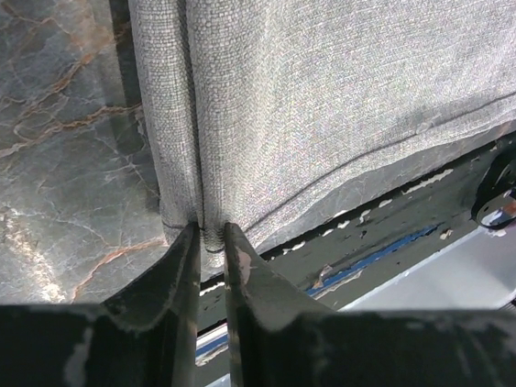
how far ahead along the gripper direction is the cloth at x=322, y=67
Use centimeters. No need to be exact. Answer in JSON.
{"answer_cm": 5}
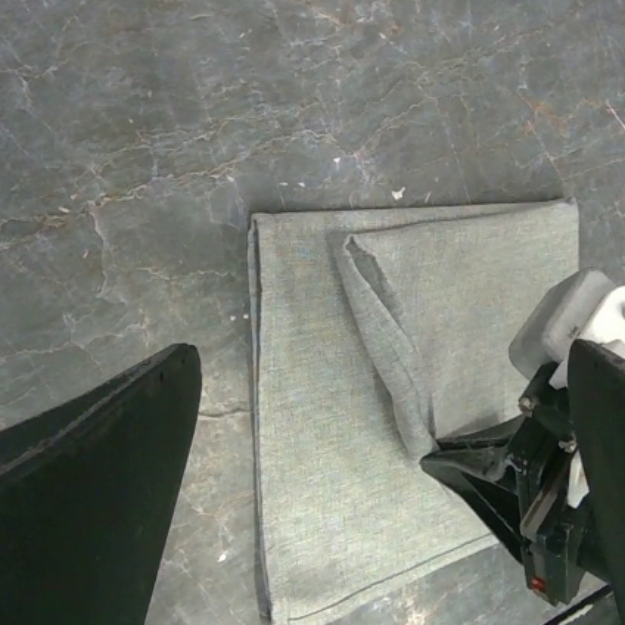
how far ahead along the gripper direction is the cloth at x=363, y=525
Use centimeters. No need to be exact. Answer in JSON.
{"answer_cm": 5}
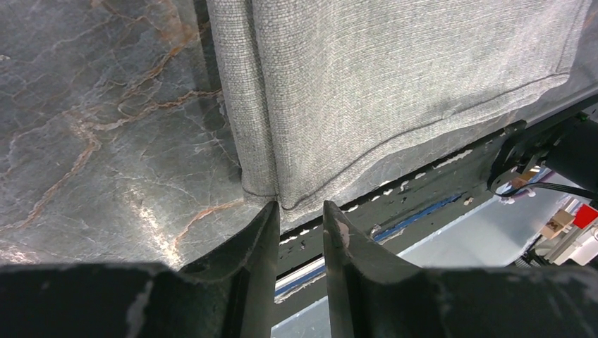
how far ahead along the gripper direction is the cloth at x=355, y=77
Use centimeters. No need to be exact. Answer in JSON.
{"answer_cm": 5}
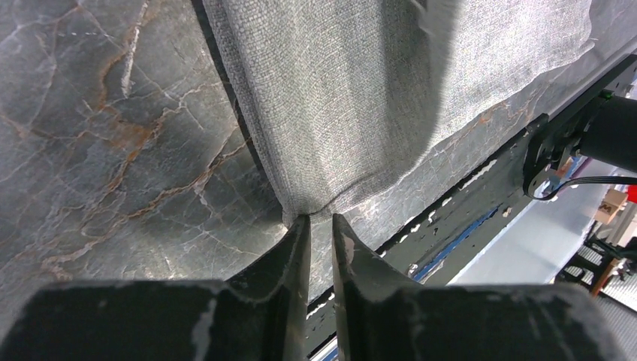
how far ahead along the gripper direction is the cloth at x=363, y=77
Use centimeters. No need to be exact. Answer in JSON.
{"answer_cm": 4}
